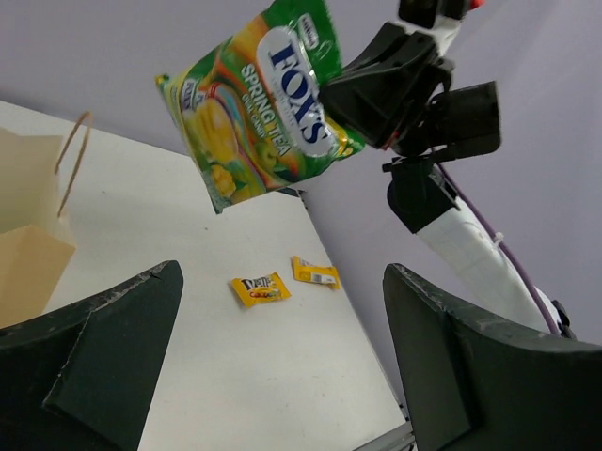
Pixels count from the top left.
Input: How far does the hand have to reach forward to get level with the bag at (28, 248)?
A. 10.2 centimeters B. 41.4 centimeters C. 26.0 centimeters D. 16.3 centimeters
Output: A.
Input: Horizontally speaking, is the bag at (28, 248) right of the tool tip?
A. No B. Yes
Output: A.
